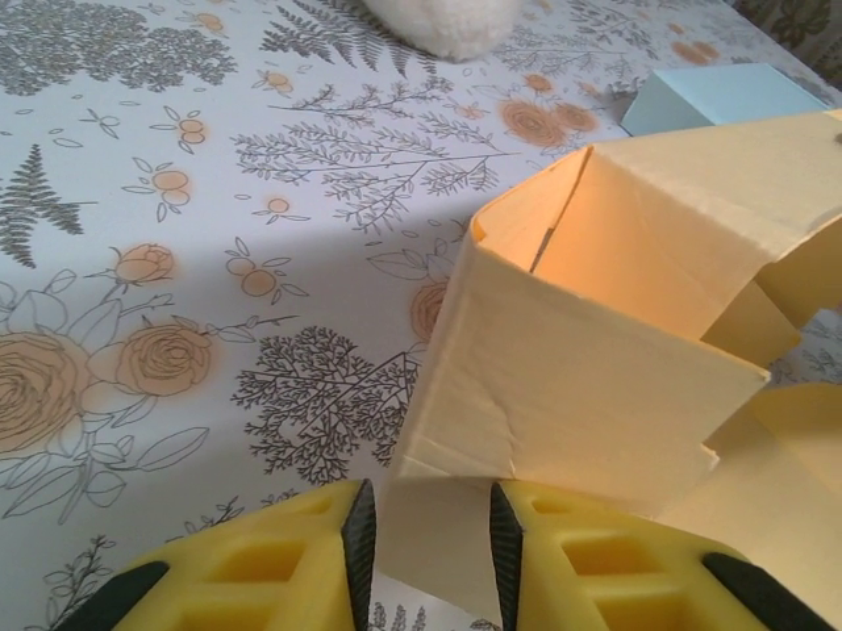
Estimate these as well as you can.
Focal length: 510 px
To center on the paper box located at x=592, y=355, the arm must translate right.
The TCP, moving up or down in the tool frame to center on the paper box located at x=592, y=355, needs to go 36 mm up.
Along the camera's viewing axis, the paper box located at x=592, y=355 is 70 mm out.
